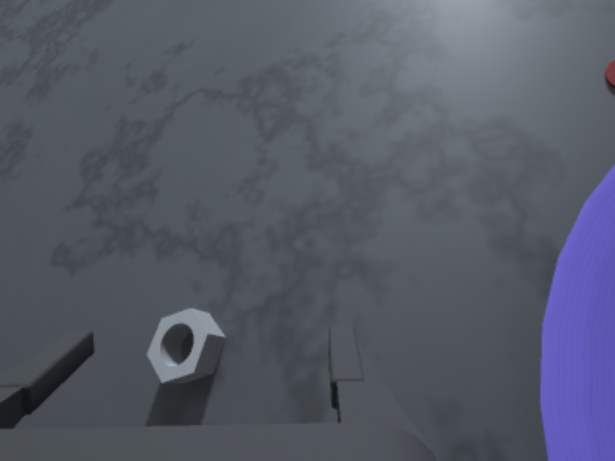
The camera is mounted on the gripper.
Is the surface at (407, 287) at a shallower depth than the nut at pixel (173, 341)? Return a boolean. True
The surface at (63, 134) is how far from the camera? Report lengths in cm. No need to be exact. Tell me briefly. From the viewpoint of this photo, the surface at (63, 134) is 28 centimetres away.
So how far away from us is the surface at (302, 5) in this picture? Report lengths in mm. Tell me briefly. The range from the camera to the surface at (302, 5) is 236 millimetres.
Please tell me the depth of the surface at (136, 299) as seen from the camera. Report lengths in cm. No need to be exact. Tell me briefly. In camera coordinates, the surface at (136, 299) has a depth of 20 centimetres.
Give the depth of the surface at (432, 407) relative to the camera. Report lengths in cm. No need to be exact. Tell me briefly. The camera sees the surface at (432, 407) at a depth of 14 centimetres.
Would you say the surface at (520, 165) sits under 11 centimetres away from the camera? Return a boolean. False
